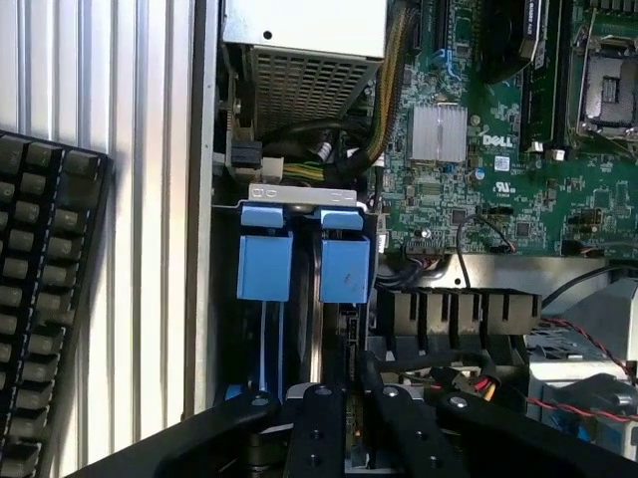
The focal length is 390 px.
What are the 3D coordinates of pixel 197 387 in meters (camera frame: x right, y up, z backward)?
(-0.045, -0.053, -0.144)

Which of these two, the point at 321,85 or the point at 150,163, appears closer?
the point at 321,85

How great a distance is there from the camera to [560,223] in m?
0.33

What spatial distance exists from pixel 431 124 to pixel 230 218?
0.20 metres

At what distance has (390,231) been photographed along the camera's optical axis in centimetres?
31.0

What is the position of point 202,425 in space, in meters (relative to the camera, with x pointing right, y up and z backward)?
(-0.027, -0.042, -0.090)

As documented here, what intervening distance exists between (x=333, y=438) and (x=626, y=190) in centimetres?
37.9

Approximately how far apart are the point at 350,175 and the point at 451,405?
16.0 cm

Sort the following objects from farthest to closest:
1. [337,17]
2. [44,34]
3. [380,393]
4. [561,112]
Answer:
[561,112], [44,34], [337,17], [380,393]

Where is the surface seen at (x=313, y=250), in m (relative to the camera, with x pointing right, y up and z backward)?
(-0.002, -0.003, -0.173)

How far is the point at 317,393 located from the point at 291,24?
0.13 meters

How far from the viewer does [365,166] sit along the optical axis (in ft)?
0.77

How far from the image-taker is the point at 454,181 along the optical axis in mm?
315

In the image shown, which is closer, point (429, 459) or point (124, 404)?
point (429, 459)

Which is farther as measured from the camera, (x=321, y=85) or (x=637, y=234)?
(x=637, y=234)

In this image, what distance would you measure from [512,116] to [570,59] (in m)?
0.07

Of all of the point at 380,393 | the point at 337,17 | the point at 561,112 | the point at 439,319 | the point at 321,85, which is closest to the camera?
the point at 380,393

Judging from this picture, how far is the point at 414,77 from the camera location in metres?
0.31

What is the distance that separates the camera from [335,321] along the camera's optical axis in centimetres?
17.1

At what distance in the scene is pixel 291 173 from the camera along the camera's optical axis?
0.725 feet

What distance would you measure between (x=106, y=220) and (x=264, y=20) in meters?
0.22

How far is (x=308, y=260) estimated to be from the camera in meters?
0.17

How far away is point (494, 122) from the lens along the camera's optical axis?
31.8 centimetres
